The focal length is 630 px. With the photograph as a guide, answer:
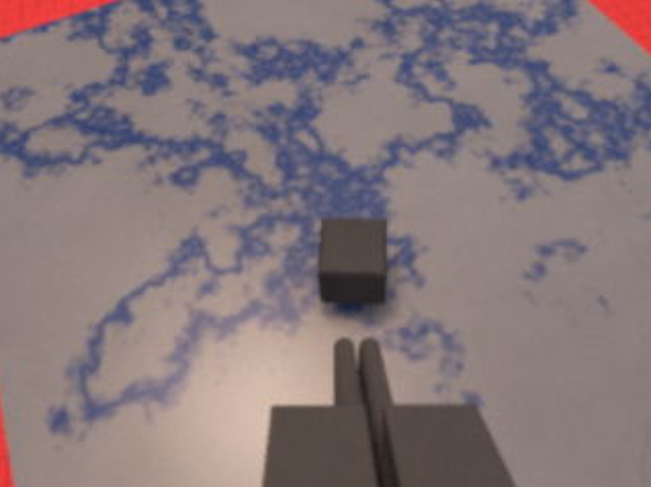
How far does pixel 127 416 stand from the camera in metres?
0.289

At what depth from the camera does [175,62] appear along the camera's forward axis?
1.324ft

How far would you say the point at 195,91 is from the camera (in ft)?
1.278

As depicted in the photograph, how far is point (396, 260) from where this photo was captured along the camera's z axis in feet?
1.058

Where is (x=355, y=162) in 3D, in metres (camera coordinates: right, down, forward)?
(0.017, -0.046, 0.356)

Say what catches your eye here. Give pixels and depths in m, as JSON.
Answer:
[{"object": "cube", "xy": [353, 260], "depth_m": 0.288}]

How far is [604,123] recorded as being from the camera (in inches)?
14.25

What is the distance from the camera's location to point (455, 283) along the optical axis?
315 mm

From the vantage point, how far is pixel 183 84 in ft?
1.289

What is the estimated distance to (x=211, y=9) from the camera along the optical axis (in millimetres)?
429

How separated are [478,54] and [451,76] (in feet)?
0.088

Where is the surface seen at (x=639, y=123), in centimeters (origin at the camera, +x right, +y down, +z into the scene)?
(18.1, -6.9, 36.1)
